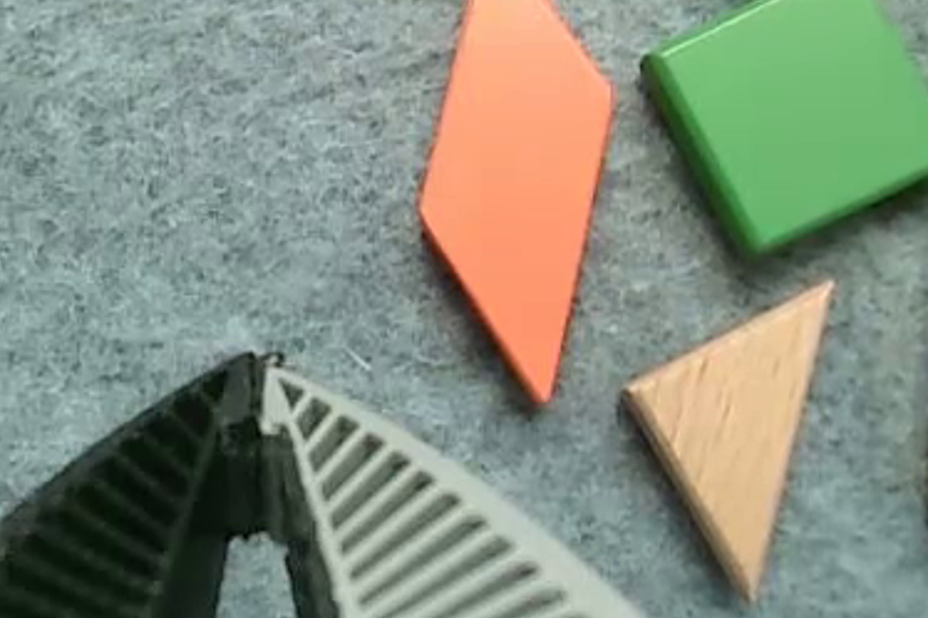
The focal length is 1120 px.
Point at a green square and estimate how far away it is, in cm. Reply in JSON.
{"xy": [800, 110], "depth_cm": 16.9}
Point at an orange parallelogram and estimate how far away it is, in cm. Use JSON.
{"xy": [524, 125], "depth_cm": 17.1}
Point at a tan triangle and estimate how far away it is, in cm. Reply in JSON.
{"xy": [715, 410], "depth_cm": 16.4}
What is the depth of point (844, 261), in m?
0.175
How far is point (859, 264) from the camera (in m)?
0.175
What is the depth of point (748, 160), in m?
0.169
